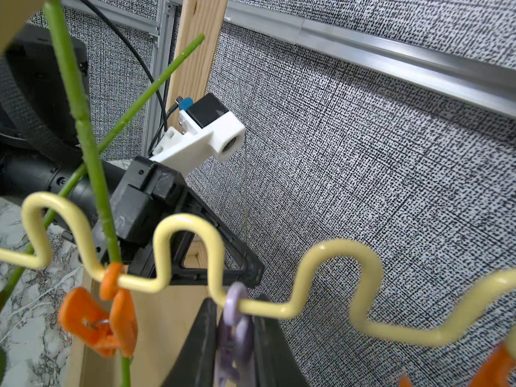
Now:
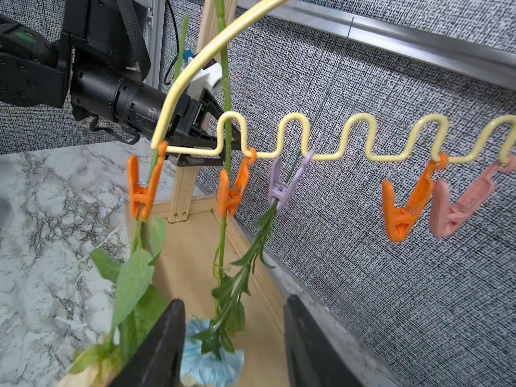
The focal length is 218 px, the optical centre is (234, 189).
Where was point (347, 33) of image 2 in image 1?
[372, 63]
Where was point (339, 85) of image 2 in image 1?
[357, 128]
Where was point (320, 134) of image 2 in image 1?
[330, 185]
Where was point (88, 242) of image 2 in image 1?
[35, 286]
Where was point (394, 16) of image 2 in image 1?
[440, 43]
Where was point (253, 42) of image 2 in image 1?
[257, 68]
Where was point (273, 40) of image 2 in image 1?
[280, 66]
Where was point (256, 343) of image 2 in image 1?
out of view
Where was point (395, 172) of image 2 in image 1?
[434, 258]
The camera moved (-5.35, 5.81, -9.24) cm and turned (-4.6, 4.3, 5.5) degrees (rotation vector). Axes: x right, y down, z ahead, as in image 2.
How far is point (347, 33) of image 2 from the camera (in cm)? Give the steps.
Match in image 1: (372, 63)
Lens distortion: small, but non-square pixels can throw off triangulation
Depth by eye ≈ 34.8 cm
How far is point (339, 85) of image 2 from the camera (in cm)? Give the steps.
Match in image 1: (357, 128)
Lens distortion: small, but non-square pixels can throw off triangulation
Depth by eye ≈ 40.1 cm
